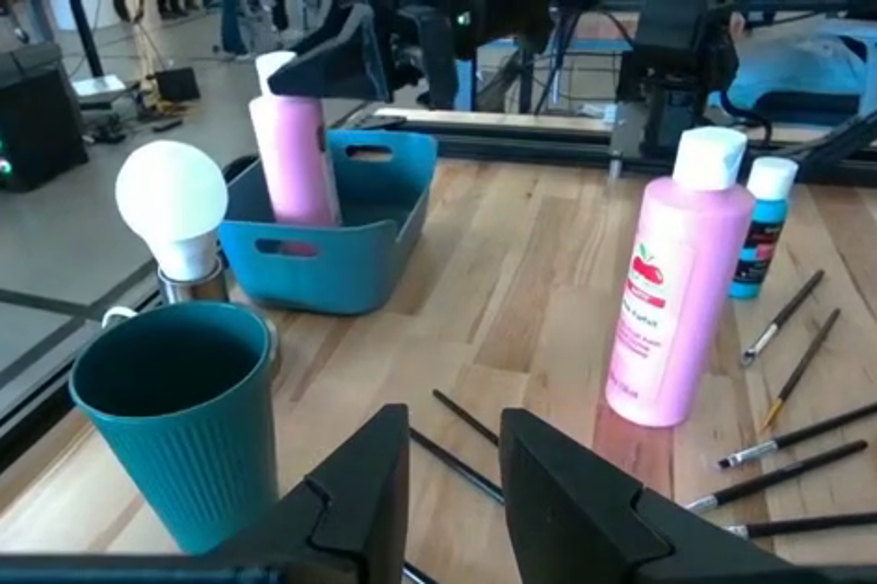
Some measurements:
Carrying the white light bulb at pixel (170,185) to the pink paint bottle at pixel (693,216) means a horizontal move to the right in the frame.
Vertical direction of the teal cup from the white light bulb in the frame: down
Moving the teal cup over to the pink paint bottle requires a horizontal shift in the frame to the right.
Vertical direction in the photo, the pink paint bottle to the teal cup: down.
